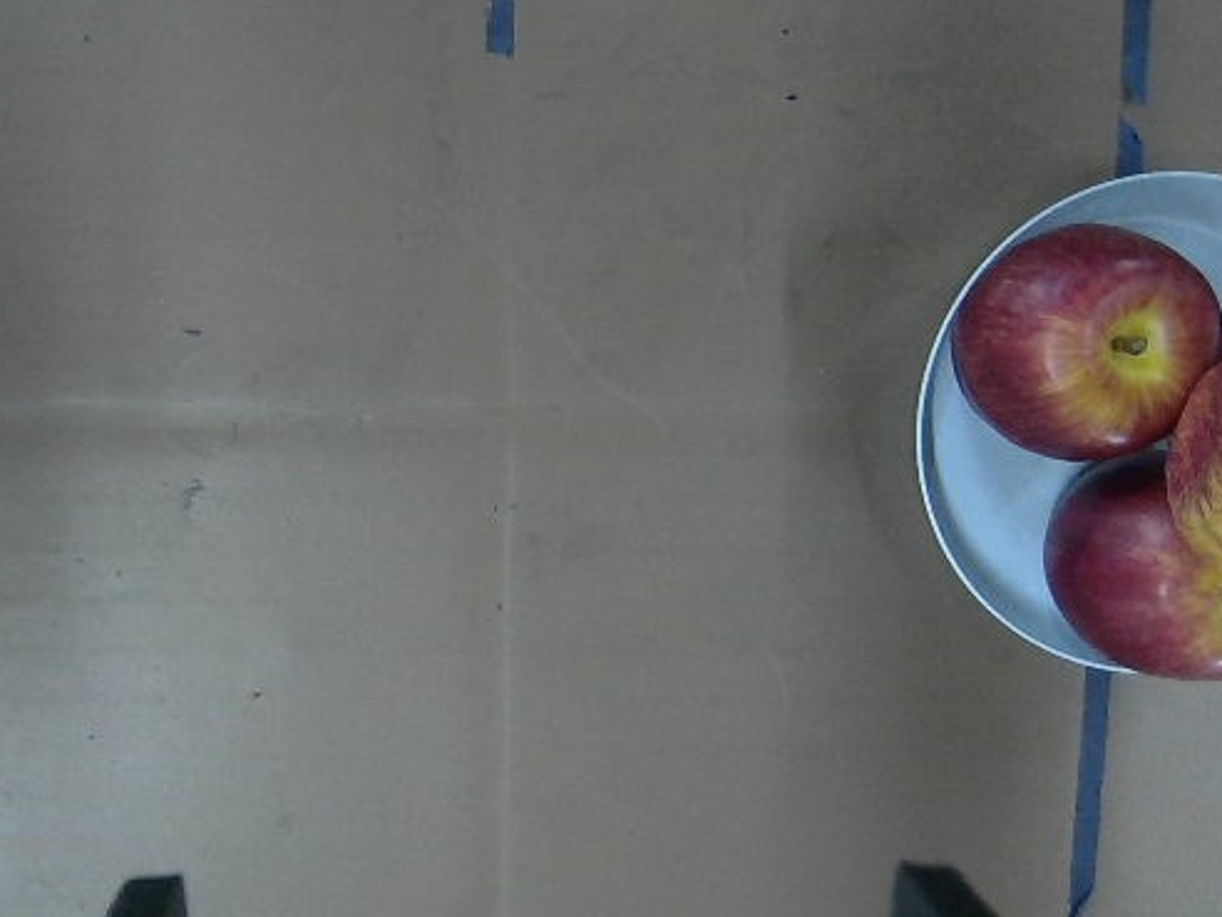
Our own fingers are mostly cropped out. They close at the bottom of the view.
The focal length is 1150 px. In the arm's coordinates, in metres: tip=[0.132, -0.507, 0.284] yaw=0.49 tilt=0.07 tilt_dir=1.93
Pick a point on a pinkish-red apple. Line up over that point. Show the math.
Pinkish-red apple: at (1084, 334)
Where the gripper would land: (478, 607)
Gap right in the image ~ 0.191 m
Gap up in the image ~ 0.094 m
Image right, in the arm's axes = (cos(yaw), sin(yaw)) = (cos(0.49), sin(0.49)) = (0.882, 0.471)
Image up, in the arm's axes = (-sin(yaw), cos(yaw)) = (-0.471, 0.882)
Move = gap right * image right + gap up * image up = 0.191 * (0.882, 0.471) + 0.094 * (-0.471, 0.882) = (0.124, 0.173) m
Target = tip + move = (0.132, -0.507) + (0.124, 0.173) = (0.256, -0.334) m
Length of the move = sqrt(0.124**2 + 0.173**2) = 0.213 m
Lined up to begin with (within 0.02 m)? 0.213 >= 0.02, so no
